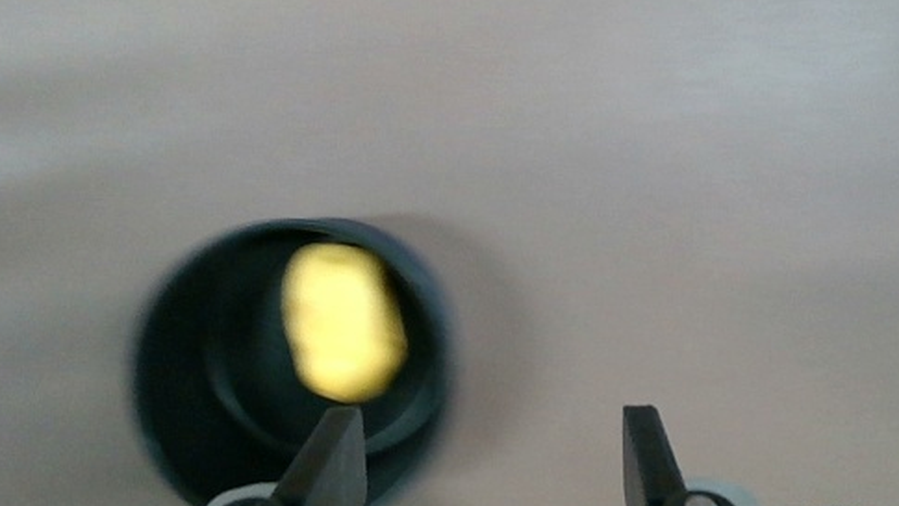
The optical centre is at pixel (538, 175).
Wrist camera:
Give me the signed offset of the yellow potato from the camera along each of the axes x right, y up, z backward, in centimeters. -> (-11.5, -8.4, -41.8)
